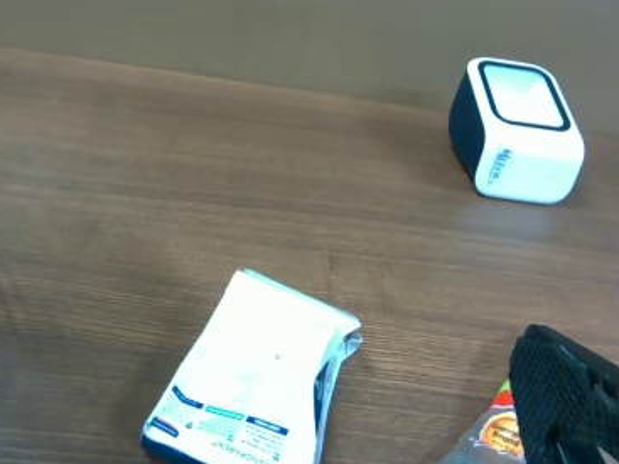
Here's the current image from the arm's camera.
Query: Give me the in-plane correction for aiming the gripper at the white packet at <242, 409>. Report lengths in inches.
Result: 0.2 inches to the right; 5.5 inches down
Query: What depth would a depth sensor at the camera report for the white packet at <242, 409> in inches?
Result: About 9.9 inches
